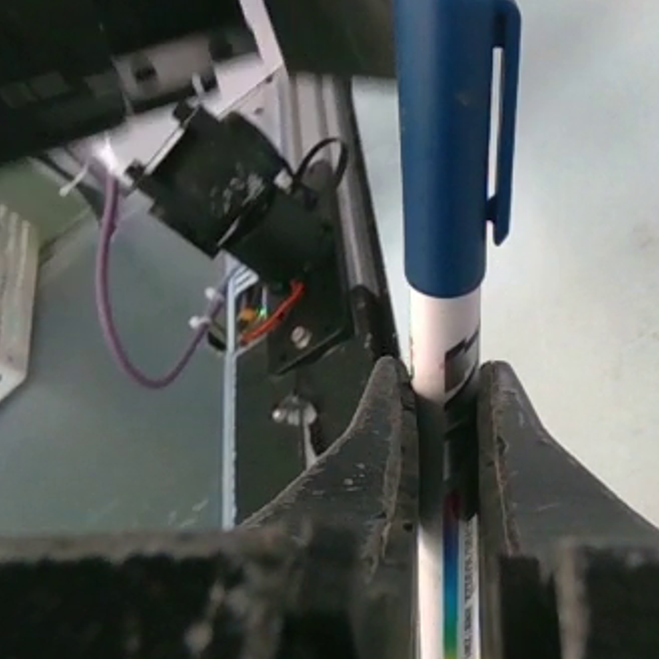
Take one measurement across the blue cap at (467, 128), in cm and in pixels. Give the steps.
True size ≈ 1.4 cm
Endpoints: (401, 131), (513, 126)
Size in pixels = sqrt((513 - 401)^2 + (131 - 126)^2) = 112 px
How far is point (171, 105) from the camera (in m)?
0.211
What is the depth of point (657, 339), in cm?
43.7
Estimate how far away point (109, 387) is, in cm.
72.7
